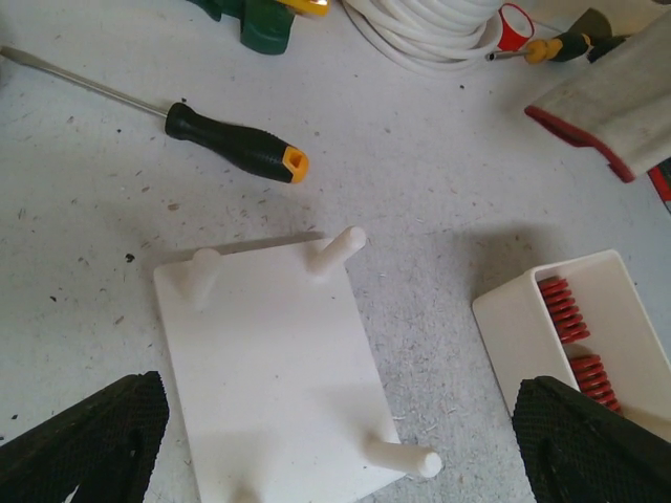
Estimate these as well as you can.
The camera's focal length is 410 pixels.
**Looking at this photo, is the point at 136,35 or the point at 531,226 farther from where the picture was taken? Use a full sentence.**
Comparing the point at 531,226 and the point at 136,35, the more distant object is the point at 531,226.

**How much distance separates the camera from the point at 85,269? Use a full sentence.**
The point at 85,269 sits 22.9 cm from the camera.

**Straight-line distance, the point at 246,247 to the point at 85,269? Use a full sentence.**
The direct distance between the point at 246,247 and the point at 85,269 works out to 9.4 cm.

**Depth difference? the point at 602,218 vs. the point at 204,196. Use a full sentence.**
Measured from the camera, the point at 602,218 sits behind the point at 204,196 by 18.7 cm.

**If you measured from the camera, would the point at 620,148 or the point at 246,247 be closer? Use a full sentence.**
Of the point at 620,148 and the point at 246,247, the lower depth value goes to the point at 246,247.

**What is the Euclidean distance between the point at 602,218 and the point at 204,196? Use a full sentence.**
The vector from the point at 602,218 to the point at 204,196 has a length of 43.0 cm.

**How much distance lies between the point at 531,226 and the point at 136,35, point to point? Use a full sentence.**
The point at 136,35 lies at a distance from the point at 531,226 of about 37.8 cm.

